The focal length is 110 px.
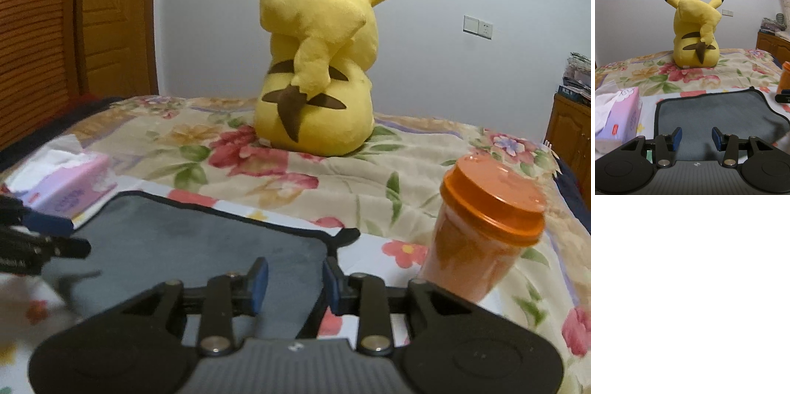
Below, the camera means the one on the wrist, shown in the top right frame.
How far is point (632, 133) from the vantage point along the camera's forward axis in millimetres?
189

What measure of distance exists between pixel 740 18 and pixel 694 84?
1.57 m

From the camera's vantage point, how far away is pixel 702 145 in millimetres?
172

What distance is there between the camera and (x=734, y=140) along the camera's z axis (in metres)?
0.09

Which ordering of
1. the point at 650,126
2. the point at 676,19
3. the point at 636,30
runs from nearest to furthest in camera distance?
the point at 650,126 → the point at 676,19 → the point at 636,30

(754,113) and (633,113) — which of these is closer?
(633,113)

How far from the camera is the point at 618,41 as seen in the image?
113.0 centimetres

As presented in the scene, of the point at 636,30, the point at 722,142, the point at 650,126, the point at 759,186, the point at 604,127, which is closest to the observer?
the point at 759,186

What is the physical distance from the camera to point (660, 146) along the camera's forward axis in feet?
0.25

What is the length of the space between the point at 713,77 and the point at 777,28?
159.5cm

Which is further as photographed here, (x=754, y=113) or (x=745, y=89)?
(x=745, y=89)

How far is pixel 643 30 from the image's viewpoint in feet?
3.77

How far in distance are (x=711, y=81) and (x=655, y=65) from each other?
0.34 metres

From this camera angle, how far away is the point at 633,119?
8.00 inches

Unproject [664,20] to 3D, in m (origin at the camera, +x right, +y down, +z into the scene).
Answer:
(-0.361, -0.972, 1.139)

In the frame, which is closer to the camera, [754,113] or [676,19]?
[754,113]

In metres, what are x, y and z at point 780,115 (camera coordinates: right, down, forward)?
(0.221, 0.041, 0.213)

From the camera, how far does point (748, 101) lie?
0.28 metres

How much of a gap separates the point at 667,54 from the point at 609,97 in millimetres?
547

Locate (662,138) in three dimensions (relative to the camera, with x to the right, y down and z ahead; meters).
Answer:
(-0.027, 0.036, 0.092)

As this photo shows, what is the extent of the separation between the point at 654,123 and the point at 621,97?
0.319 ft

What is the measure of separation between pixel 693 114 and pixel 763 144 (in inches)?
6.99

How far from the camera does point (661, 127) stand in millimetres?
210
